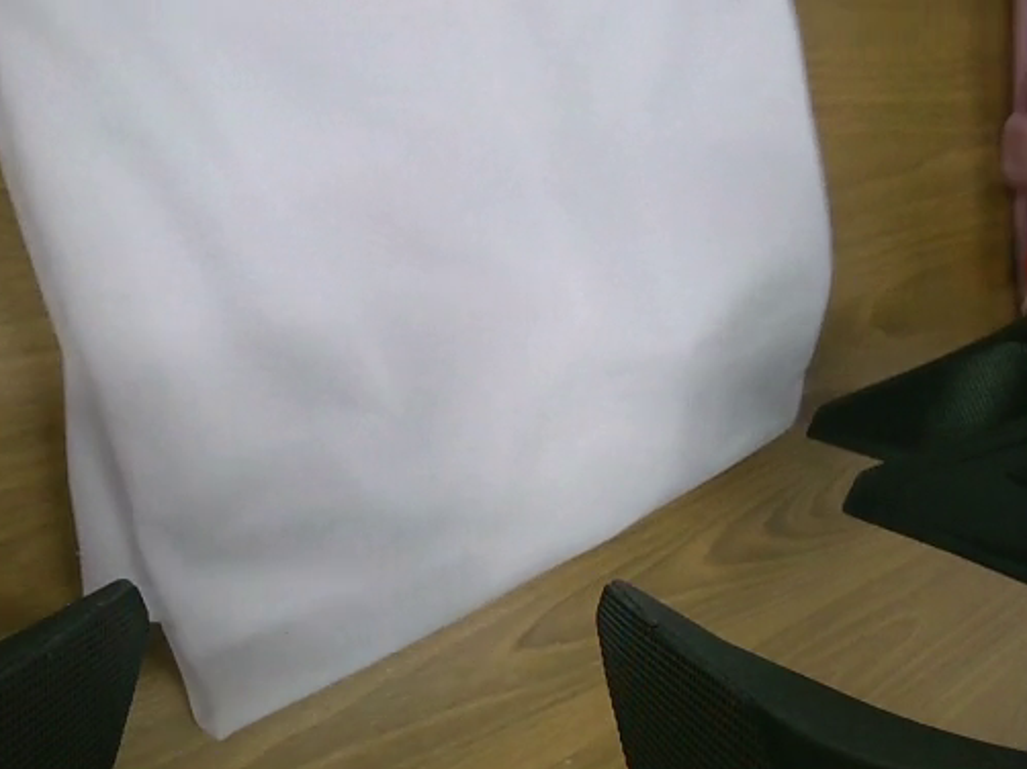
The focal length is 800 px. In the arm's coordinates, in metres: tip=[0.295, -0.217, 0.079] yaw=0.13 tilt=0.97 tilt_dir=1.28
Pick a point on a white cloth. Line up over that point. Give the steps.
White cloth: at (424, 285)
Where the gripper would land: (281, 576)
Error right in the picture ≈ 0.033 m
Error up in the picture ≈ 0.069 m
Picture right, in the arm's axes = (cos(yaw), sin(yaw)) = (cos(0.13), sin(0.13)) = (0.992, 0.130)
Picture up, in the arm's axes = (-sin(yaw), cos(yaw)) = (-0.130, 0.992)
Move = error right × picture right + error up × picture up = 0.033 × (0.992, 0.130) + 0.069 × (-0.130, 0.992) = (0.024, 0.073) m
Goal = tip + move = (0.295, -0.217) + (0.024, 0.073) = (0.319, -0.144) m
Distance to move = √(0.024² + 0.073²) = 0.077 m
Already lined up (within 0.02 m)? 0.077 ≥ 0.02, so no
